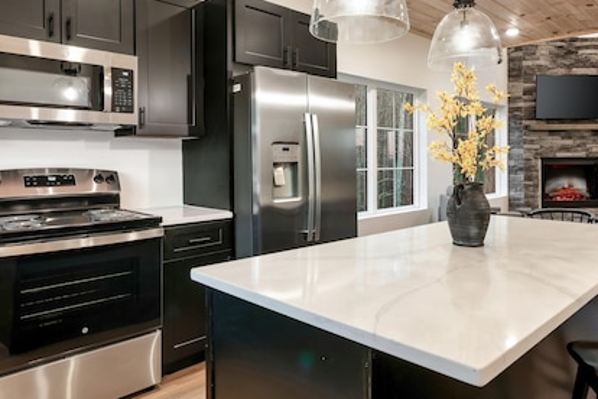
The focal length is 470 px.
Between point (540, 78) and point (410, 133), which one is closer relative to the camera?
point (410, 133)

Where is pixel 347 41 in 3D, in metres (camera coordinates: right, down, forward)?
(0.22, -0.73, 2.08)

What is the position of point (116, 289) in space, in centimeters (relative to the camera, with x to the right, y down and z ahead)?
(-91, 45, 250)

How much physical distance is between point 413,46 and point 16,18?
3.81m

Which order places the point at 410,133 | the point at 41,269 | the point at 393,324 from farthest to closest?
the point at 410,133 > the point at 41,269 > the point at 393,324

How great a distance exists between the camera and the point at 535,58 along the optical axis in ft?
22.1

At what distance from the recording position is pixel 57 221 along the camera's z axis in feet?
7.93

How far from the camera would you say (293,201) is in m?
3.02

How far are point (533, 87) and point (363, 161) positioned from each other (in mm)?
3805

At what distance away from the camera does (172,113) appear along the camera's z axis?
2986mm

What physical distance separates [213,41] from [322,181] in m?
1.16

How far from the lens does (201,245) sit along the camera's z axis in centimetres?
287

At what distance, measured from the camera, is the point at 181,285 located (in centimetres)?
279

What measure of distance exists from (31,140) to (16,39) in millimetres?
601

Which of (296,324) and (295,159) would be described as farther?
(295,159)

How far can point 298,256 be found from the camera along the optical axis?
1.64 metres

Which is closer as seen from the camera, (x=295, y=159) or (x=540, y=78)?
(x=295, y=159)

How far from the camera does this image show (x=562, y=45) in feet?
22.0

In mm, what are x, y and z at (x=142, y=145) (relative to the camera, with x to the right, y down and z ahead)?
(-1017, -364, 3162)

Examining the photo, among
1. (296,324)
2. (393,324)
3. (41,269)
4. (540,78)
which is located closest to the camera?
(393,324)

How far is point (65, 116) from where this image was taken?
8.32 feet

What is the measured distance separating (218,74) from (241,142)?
19.5 inches

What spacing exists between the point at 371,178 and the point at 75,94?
2.90 m
